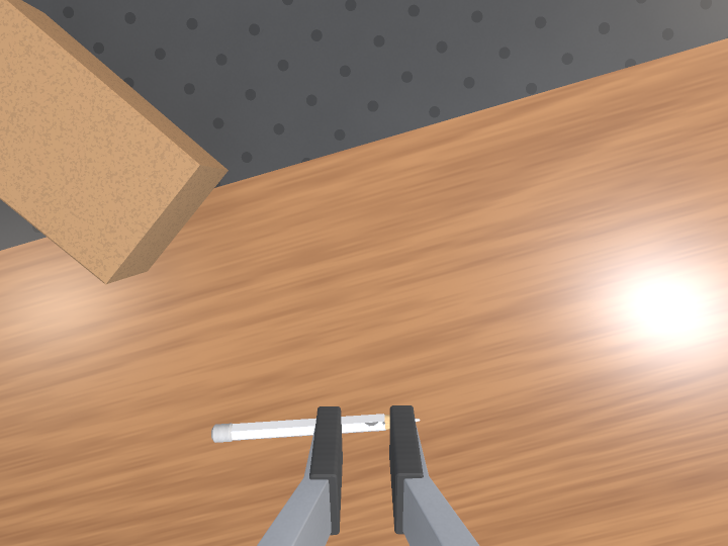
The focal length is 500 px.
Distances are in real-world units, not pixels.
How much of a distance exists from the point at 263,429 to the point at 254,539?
0.056m

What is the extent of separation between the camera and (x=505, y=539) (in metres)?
0.218

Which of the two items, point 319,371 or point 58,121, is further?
point 319,371

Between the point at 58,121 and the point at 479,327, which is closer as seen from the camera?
the point at 58,121

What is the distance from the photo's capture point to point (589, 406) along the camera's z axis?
209mm

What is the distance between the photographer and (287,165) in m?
0.198

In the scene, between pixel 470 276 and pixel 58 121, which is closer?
pixel 58 121

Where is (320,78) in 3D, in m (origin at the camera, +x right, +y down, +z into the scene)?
(-0.017, -0.075, 0.193)

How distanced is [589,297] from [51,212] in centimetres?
20.1

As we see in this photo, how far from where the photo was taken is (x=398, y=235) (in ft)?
0.657

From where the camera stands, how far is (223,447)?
215mm

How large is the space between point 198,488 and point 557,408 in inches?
6.18

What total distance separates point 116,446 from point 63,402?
2.9cm

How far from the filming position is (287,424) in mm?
207

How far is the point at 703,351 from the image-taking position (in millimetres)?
204

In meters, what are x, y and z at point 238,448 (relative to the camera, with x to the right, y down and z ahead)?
(-0.054, 0.075, 0.215)

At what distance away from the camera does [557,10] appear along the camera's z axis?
0.187 metres

